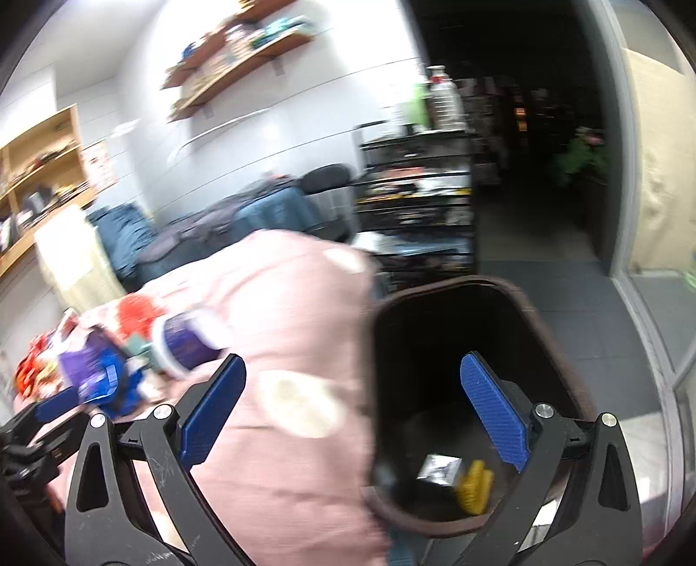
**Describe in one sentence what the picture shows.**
A two-fingered gripper is held in front of a pink cloth with assorted items on it and a dark bin holding a couple of small objects, in a room with wall shelves and an open doorway.

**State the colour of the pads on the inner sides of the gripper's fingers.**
The pads are blue.

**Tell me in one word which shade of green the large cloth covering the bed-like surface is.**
Pink

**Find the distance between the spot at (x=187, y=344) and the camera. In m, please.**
0.245

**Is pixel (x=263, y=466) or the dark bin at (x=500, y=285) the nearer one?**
pixel (x=263, y=466)

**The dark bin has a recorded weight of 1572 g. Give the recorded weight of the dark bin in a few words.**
1572 g

